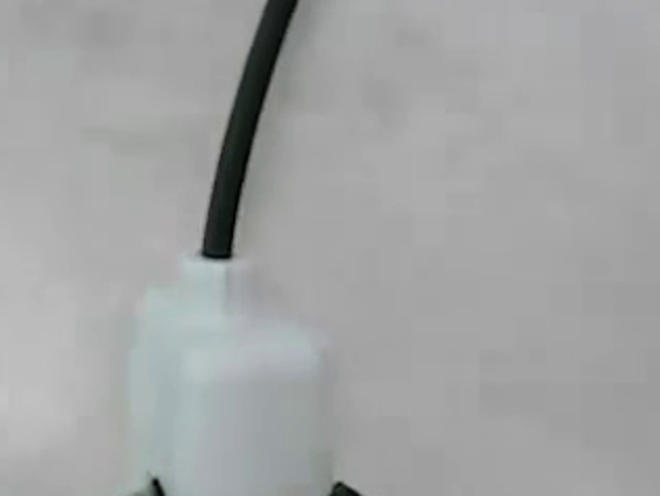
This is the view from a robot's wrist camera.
The camera is separated from the spot at (524, 486) by 14.6 cm.
The spot at (461, 225) is at a depth of 13.0 cm.
The estimated depth of the spot at (633, 442) from the camera is 14.5 cm.
The spot at (656, 135) sits 12.8 cm from the camera.
The estimated depth of the spot at (116, 455) from the camera is 13.7 cm.
The depth at the spot at (272, 261) is 12.8 cm.
